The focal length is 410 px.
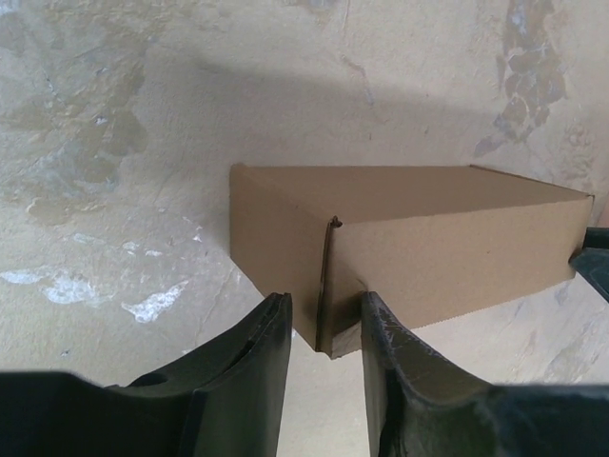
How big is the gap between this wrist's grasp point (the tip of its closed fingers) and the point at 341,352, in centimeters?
2.0

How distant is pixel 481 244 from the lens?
0.171 m

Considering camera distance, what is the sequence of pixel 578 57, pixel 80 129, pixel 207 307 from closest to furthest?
1. pixel 80 129
2. pixel 207 307
3. pixel 578 57

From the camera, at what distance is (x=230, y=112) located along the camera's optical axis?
199mm

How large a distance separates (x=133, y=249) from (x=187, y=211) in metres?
0.030

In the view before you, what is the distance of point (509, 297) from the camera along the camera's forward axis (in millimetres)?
196

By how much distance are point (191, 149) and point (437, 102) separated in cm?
15.8

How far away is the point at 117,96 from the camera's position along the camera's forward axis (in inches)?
6.90

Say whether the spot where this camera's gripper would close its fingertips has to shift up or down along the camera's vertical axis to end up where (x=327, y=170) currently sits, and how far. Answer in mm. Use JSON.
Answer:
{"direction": "up", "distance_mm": 57}

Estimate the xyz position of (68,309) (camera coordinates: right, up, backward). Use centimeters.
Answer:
(-10.4, -3.6, -19.1)

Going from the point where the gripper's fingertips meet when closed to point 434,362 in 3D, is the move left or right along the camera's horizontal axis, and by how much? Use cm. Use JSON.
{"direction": "right", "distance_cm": 1.9}

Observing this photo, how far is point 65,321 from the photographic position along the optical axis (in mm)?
192

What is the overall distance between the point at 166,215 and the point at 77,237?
0.120ft

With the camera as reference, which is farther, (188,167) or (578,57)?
(578,57)

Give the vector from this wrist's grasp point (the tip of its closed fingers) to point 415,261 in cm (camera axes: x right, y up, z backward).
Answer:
(3.5, 1.4, -0.7)

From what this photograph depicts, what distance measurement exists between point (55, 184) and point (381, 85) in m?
0.169

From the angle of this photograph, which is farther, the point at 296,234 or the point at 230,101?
the point at 230,101

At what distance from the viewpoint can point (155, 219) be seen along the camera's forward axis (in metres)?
0.197

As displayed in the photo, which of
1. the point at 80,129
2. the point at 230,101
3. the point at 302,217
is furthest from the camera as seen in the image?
the point at 230,101

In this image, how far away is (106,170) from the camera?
0.182 m

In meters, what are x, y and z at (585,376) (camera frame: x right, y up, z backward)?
(0.401, -0.212, -0.540)

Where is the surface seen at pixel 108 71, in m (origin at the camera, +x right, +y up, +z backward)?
(-0.078, 0.062, -0.171)

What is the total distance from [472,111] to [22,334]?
284 mm

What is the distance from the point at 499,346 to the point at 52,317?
14.71 inches

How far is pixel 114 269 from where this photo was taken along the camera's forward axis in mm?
196

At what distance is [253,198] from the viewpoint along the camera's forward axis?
0.185 m

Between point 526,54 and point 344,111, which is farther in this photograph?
point 526,54
